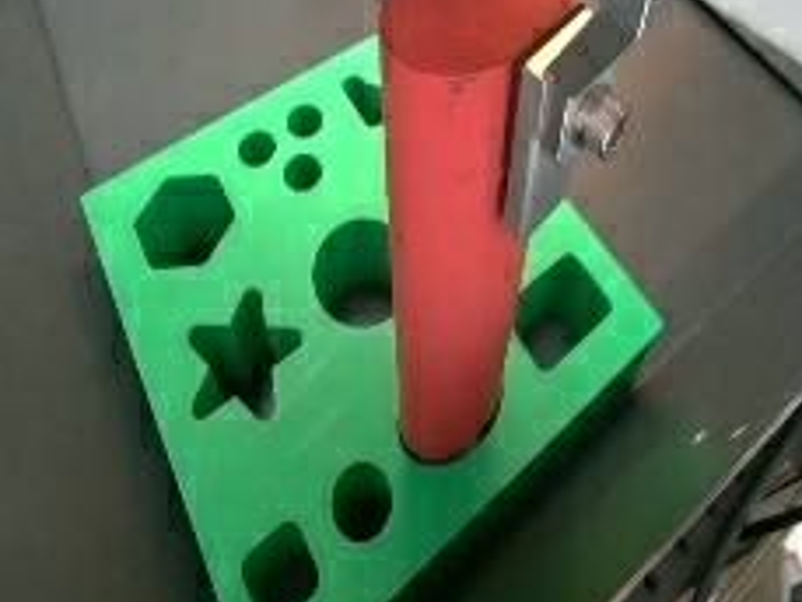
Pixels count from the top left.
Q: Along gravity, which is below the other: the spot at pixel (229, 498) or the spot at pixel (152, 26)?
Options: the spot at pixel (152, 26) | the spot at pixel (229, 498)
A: the spot at pixel (152, 26)
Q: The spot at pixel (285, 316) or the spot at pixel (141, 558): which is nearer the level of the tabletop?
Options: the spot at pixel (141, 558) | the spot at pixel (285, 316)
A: the spot at pixel (141, 558)
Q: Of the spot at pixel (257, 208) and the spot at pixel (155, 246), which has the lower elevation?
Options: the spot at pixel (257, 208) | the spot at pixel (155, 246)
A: the spot at pixel (155, 246)
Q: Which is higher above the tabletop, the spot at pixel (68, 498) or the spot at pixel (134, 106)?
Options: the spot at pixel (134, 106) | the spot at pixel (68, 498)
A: the spot at pixel (68, 498)
